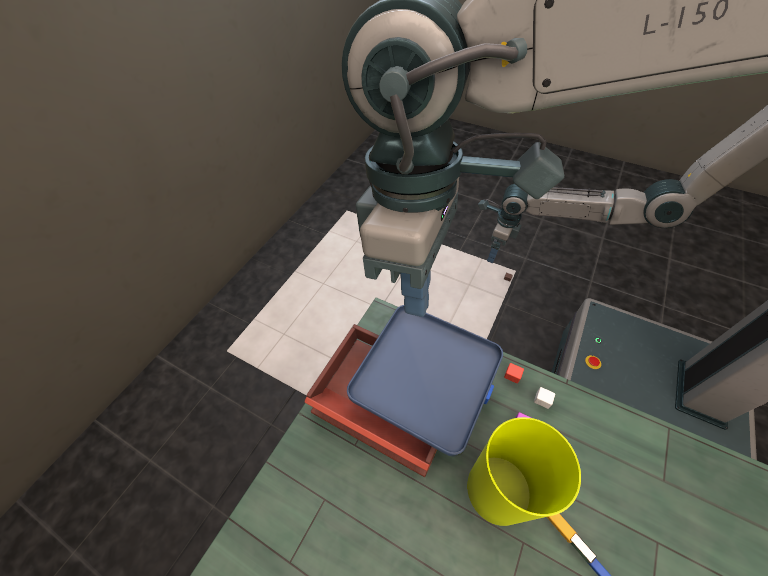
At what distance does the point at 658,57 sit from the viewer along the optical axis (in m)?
0.18

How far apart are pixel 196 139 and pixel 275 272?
2.181 feet

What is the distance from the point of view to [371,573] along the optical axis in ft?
1.73

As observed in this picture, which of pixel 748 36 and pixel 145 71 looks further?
pixel 145 71

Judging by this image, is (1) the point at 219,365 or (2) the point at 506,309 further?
(2) the point at 506,309

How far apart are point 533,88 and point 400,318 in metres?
0.52

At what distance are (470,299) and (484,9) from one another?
60.84 inches

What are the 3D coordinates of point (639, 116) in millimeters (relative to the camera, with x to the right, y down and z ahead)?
(1374, -922, 2032)

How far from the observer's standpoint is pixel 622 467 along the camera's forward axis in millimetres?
597

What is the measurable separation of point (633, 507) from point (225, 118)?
64.25 inches

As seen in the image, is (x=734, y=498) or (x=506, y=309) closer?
(x=734, y=498)

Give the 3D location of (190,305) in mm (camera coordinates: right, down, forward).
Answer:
(-836, 76, 1633)

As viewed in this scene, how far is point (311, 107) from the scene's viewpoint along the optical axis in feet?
6.10

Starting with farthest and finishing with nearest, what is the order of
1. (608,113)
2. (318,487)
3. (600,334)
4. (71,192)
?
(608,113)
(600,334)
(71,192)
(318,487)

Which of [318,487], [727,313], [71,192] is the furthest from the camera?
[727,313]

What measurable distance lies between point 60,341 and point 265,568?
110.8 cm

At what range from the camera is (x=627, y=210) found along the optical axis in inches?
37.92

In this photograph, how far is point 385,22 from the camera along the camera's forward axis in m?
0.19

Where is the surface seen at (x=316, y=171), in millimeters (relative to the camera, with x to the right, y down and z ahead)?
(-375, -647, 2097)

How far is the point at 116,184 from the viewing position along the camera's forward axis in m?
1.17

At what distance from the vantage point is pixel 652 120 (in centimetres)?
201.7

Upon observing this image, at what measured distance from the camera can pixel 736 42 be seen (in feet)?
0.55

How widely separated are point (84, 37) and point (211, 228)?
72.7 centimetres
